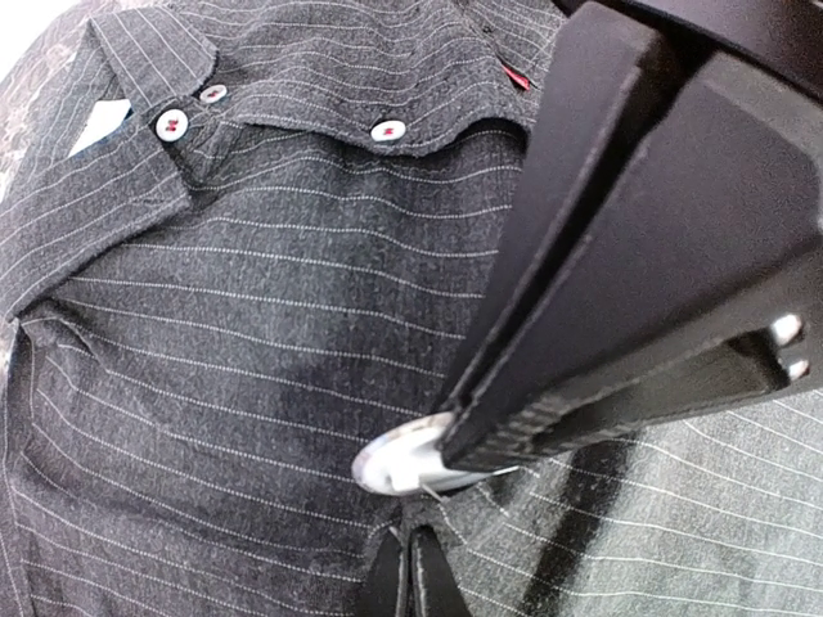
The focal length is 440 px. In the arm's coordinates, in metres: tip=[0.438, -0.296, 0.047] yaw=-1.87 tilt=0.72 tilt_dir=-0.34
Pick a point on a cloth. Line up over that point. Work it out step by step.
Cloth: at (232, 321)
Where the gripper would land: (408, 530)
Offset right in the image ≈ -0.050 m
Offset up in the image ≈ 0.058 m
Image right, in the arm's axes = (cos(yaw), sin(yaw)) = (cos(-1.87), sin(-1.87)) = (-0.295, -0.956)
Image up, in the arm's axes = (-sin(yaw), cos(yaw)) = (0.956, -0.295)
Move = offset right × image right + offset up × image up = -0.050 × (-0.295, -0.956) + 0.058 × (0.956, -0.295) = (0.070, 0.031) m
New position = tip + move = (0.438, -0.296) + (0.070, 0.031) = (0.508, -0.265) m
Distance to move = √(0.070² + 0.031²) = 0.077 m
Lined up to begin with (within 0.02 m)? 0.077 ≥ 0.02, so no
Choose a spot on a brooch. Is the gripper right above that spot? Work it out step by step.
Brooch: at (392, 465)
Where the gripper would land: (408, 530)
Offset right in the image ≈ -0.004 m
Offset up in the image ≈ 0.020 m
Image right, in the arm's axes = (cos(yaw), sin(yaw)) = (cos(-1.87), sin(-1.87)) = (-0.295, -0.956)
Image up, in the arm's axes = (-sin(yaw), cos(yaw)) = (0.956, -0.295)
Move = offset right × image right + offset up × image up = -0.004 × (-0.295, -0.956) + 0.020 × (0.956, -0.295) = (0.020, -0.002) m
New position = tip + move = (0.438, -0.296) + (0.020, -0.002) = (0.458, -0.298) m
Distance to move = √(0.020² + (-0.002)²) = 0.02010 m
Lined up (within 0.02 m)? 0.02010 ≥ 0.02, so no
